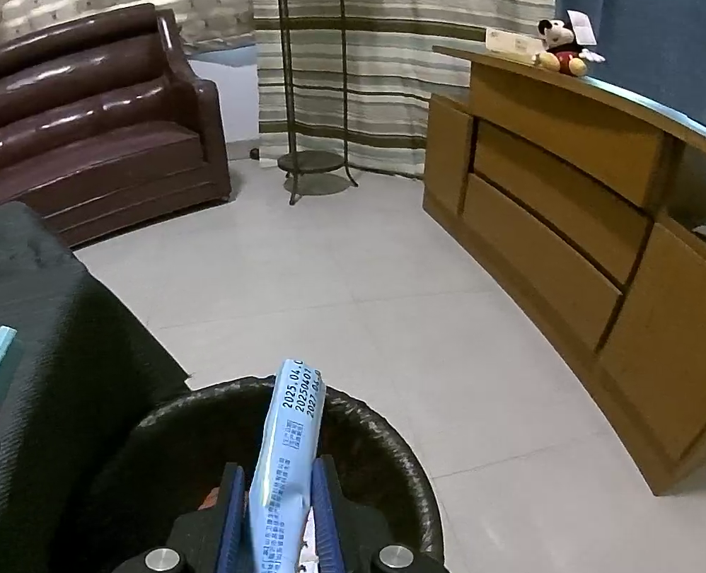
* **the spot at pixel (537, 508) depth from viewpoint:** 0.69 meters
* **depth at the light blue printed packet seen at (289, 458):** 0.11 meters
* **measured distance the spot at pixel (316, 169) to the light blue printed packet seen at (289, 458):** 1.74 meters
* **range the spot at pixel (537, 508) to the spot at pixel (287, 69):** 1.69 meters
